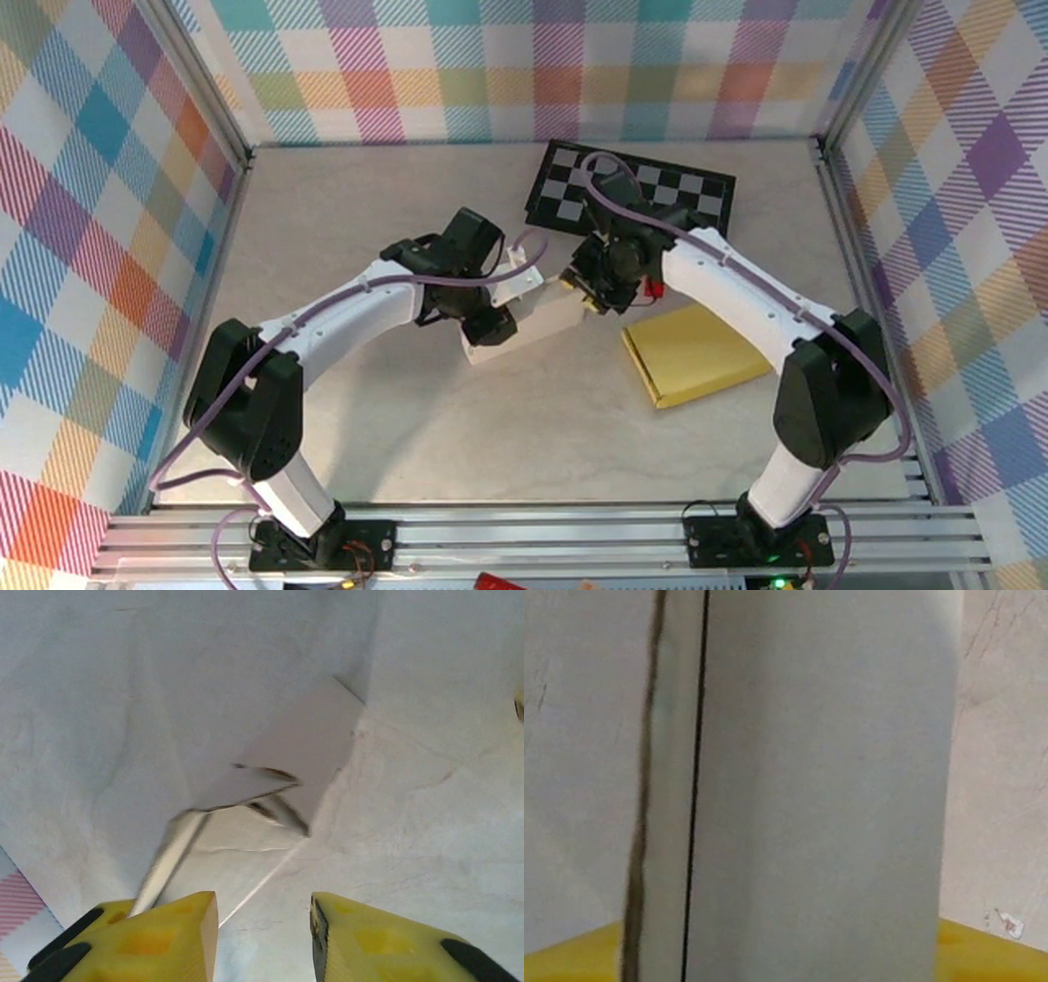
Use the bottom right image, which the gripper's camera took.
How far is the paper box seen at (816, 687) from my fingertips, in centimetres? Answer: Around 5.0 centimetres
